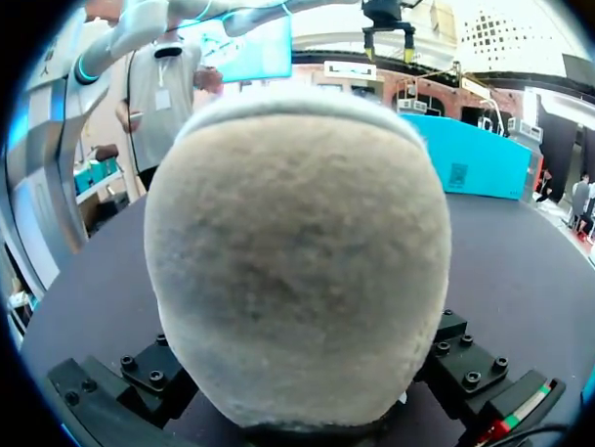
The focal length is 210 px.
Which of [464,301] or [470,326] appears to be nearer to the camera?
[470,326]

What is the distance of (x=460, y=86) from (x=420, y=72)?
1254mm

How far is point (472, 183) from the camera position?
0.290 metres

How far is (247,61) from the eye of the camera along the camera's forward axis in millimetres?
1081

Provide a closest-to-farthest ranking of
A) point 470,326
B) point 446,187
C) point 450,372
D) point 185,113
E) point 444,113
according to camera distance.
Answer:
point 450,372 < point 470,326 < point 446,187 < point 185,113 < point 444,113

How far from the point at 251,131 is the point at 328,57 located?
595.6cm

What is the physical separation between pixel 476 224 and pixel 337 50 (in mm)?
5878

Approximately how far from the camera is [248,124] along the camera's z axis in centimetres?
3.9

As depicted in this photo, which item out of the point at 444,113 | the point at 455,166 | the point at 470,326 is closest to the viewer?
the point at 470,326

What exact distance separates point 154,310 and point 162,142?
3.108ft

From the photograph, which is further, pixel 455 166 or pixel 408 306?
pixel 455 166

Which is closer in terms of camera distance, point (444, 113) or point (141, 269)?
point (141, 269)

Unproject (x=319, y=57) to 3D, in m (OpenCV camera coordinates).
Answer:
(0.467, -4.328, 4.054)

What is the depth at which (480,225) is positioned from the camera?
0.209m

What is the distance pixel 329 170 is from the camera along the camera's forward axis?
37mm

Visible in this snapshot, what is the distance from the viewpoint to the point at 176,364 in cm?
5.0

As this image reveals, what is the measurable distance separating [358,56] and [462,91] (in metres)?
3.104

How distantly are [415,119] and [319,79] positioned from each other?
539.2 cm

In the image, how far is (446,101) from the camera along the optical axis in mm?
3833

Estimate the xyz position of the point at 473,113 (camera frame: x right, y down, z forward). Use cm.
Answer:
(458.7, -300.1, 337.6)

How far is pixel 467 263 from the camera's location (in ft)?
0.499

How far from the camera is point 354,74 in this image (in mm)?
4343

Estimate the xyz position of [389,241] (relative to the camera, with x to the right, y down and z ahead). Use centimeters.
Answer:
(1.8, 0.3, 3.7)
